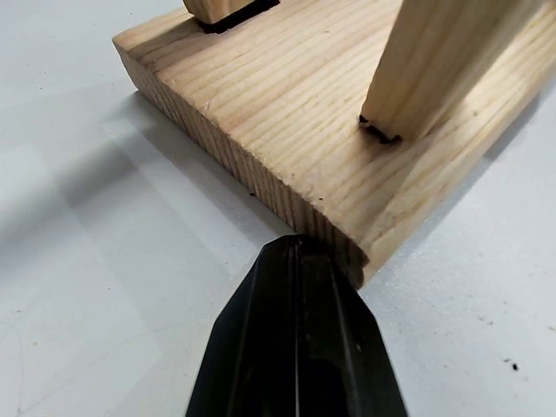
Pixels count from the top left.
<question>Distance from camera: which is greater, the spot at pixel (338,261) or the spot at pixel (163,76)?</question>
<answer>spot at pixel (163,76)</answer>
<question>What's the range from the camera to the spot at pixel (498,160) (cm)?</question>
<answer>11.6</answer>
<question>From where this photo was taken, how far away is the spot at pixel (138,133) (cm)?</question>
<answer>12.6</answer>
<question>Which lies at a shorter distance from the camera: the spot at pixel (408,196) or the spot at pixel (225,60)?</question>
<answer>spot at pixel (408,196)</answer>
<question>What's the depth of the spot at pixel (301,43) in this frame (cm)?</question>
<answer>11.1</answer>
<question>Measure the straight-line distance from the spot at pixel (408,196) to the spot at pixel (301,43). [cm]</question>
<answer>8.1</answer>
